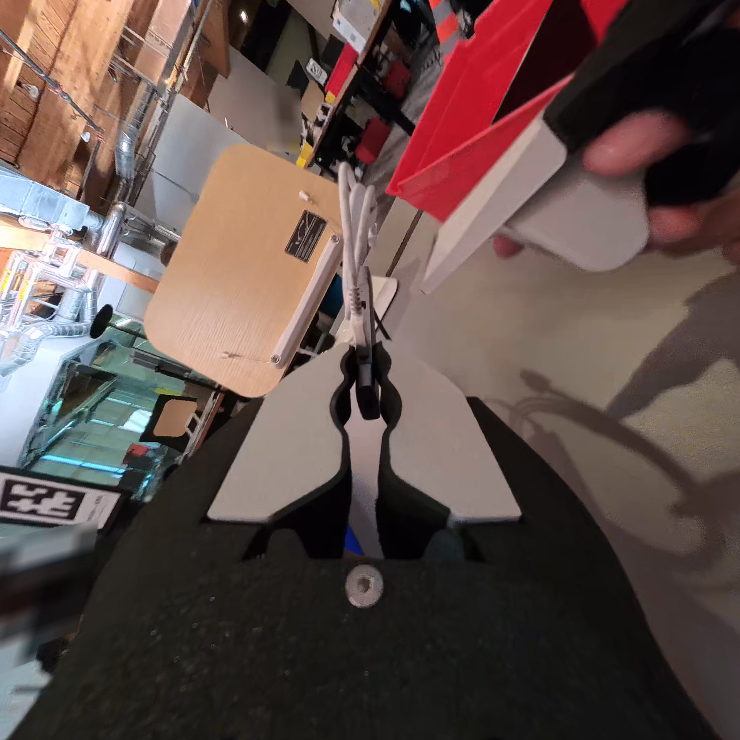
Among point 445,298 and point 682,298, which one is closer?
point 682,298

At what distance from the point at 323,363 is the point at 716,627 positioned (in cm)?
20.0

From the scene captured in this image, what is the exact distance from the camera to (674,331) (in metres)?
0.184

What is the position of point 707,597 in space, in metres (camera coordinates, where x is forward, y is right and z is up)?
(0.137, 0.149, -0.100)

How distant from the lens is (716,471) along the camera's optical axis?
0.490ft

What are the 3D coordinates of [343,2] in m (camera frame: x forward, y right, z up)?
(1.944, -0.163, 2.301)

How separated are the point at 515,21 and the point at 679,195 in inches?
16.37

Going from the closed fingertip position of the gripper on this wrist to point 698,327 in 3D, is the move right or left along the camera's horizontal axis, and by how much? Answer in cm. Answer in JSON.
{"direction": "right", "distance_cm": 18.8}

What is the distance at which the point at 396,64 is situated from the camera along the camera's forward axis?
12.852ft

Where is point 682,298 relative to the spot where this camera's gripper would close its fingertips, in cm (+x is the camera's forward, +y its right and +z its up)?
(4.4, 18.9, 3.3)

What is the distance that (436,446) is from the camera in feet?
0.256

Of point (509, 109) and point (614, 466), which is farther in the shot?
point (509, 109)

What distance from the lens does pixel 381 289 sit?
1.849ft

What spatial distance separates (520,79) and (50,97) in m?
5.656

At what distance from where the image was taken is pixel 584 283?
0.798 ft

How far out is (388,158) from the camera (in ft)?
11.541

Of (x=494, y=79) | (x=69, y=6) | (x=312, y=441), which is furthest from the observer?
(x=69, y=6)

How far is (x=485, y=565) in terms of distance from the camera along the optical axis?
0.169ft

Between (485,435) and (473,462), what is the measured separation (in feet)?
0.034

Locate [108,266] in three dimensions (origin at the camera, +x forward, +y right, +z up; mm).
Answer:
(4079, -3436, 1355)

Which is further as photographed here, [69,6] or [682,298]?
[69,6]

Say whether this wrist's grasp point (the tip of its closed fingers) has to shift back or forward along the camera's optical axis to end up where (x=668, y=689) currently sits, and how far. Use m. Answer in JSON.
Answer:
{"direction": "back", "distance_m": 0.101}

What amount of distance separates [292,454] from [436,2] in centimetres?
221.8

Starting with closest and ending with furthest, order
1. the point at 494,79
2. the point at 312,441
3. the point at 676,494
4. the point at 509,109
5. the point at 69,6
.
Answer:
the point at 312,441, the point at 676,494, the point at 509,109, the point at 494,79, the point at 69,6

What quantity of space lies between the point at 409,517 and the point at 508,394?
0.722 ft

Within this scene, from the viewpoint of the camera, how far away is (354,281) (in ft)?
0.388

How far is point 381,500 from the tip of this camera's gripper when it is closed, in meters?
0.247
